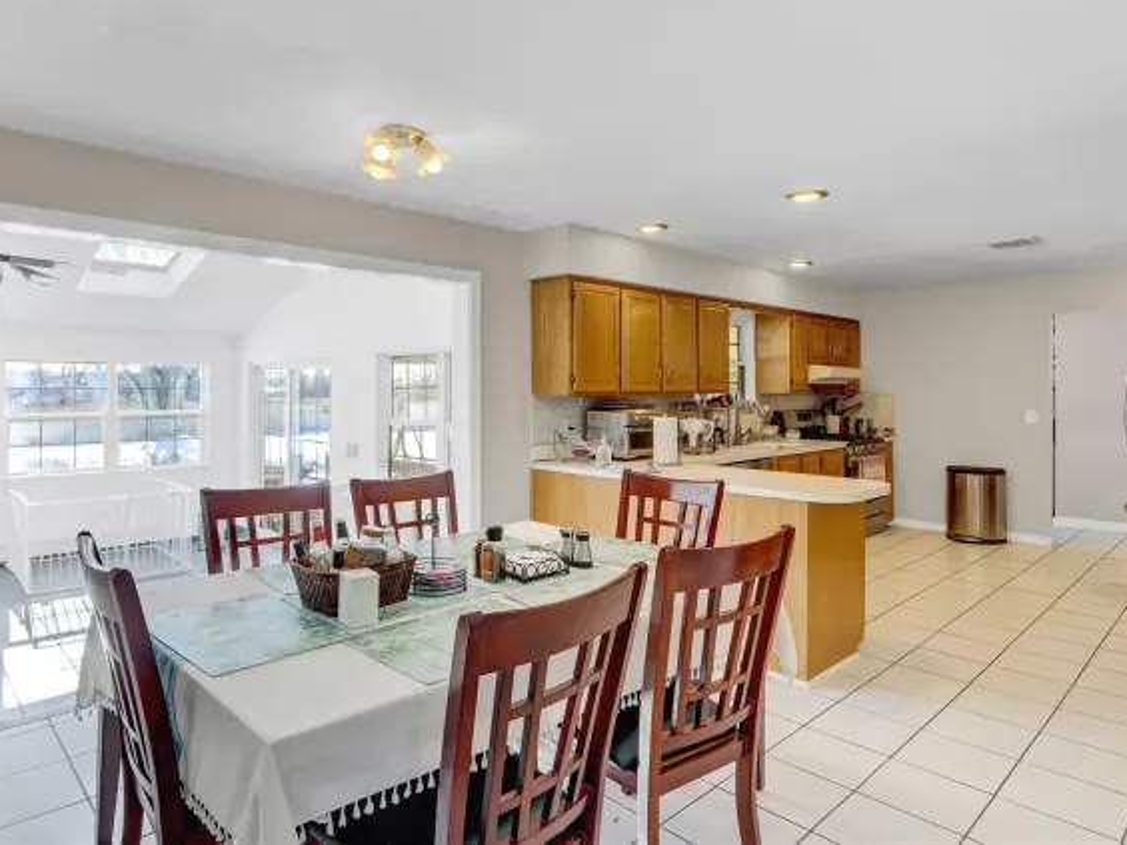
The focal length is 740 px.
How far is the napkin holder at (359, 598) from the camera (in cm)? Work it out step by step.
Edges: (359, 568), (359, 628)
Actual span: about 15.3 cm
Span in the image = 628 - 568 = 60 px
Depth = focal length * actual span / span in the image = 740 * 15.3 / 60 = 188.7 cm
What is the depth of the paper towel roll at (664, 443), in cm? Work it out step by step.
Edges: (666, 415), (665, 465)
Actual span: about 31.6 cm
Span in the image = sqrt((666 - 665)^2 + (465 - 415)^2) = 50 px
Depth = focal length * actual span / span in the image = 740 * 31.6 / 50 = 467.7 cm
